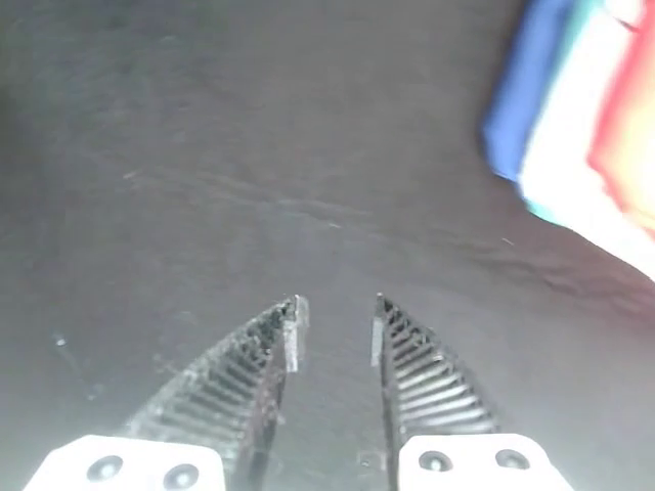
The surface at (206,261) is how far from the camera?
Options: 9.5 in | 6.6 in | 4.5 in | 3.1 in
9.5 in
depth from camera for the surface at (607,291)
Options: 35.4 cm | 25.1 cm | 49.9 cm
25.1 cm
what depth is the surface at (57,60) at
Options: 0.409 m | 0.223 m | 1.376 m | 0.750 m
0.223 m
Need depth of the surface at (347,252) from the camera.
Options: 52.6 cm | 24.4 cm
24.4 cm
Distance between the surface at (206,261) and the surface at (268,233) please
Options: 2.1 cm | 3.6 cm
3.6 cm
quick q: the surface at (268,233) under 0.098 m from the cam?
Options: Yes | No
No
